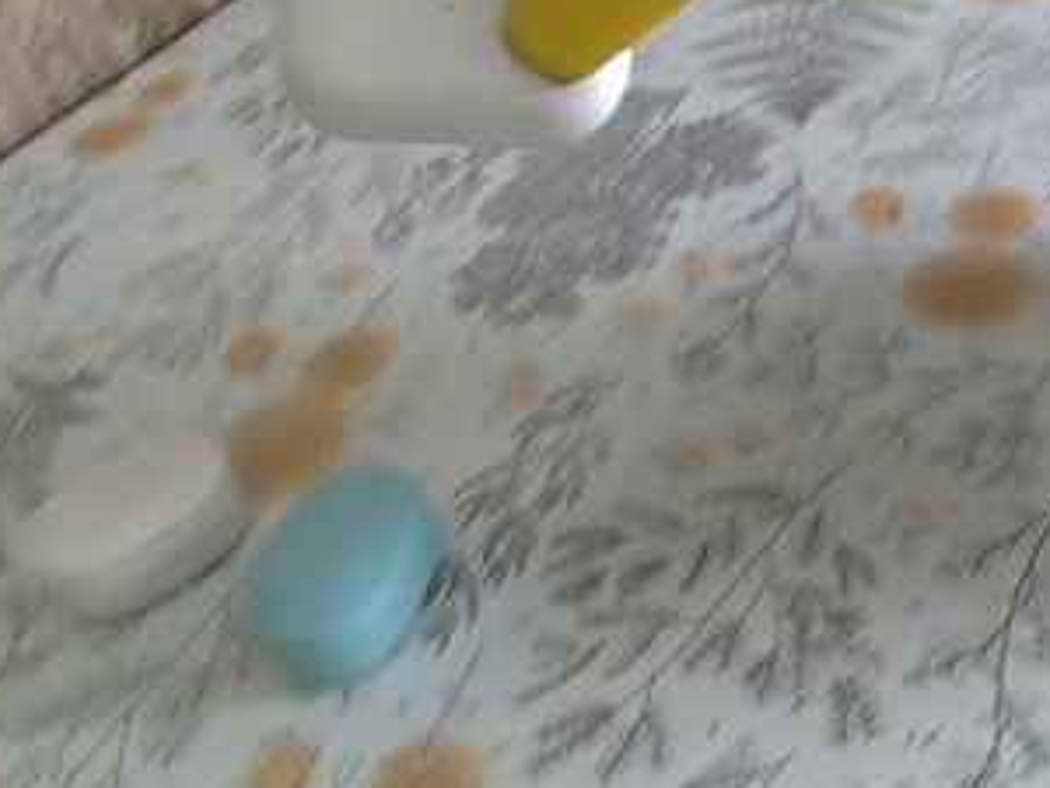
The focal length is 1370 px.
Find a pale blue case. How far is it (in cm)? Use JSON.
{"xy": [337, 576], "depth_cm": 34.2}
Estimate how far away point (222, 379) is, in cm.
45.9
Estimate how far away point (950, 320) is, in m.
0.416
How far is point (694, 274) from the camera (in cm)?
45.9
